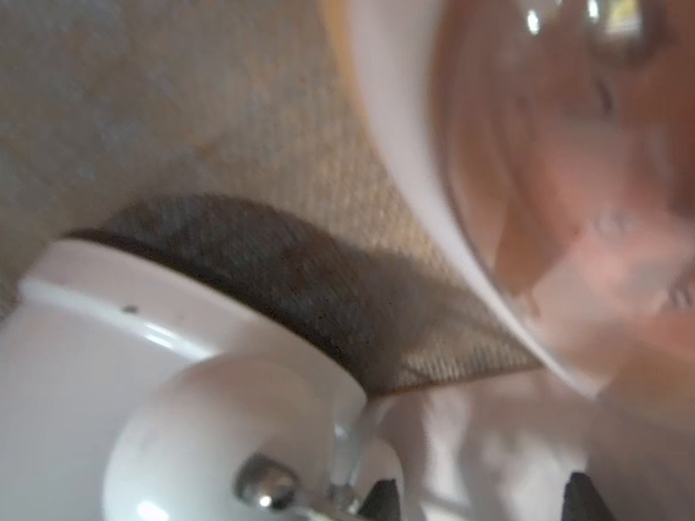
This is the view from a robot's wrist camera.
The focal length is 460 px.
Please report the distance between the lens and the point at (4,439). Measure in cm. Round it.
Roughly 10cm.
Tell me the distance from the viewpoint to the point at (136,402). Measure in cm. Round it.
Its depth is about 10cm.
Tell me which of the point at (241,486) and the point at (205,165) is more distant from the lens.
The point at (205,165) is the more distant one.
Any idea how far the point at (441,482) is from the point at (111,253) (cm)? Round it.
The distance is about 9cm.
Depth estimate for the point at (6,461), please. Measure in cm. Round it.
Roughly 9cm from the viewpoint.
